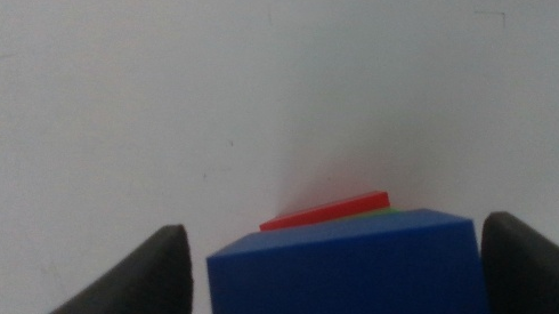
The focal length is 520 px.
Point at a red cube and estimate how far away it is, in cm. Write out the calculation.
Location: (326, 210)
Edges: (258, 226), (388, 198)
Apparent size = √((388 - 258)² + (226 - 198)²) = 133 px
Actual size ≈ 6.2 cm
Depth = focal length × actual size / apparent size = 520 × 6.2 / 133 = 24.2 cm
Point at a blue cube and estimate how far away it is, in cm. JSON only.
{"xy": [343, 274], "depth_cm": 9.4}
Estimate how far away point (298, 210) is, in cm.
24.6
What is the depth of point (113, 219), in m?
0.245
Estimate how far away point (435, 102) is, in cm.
25.6
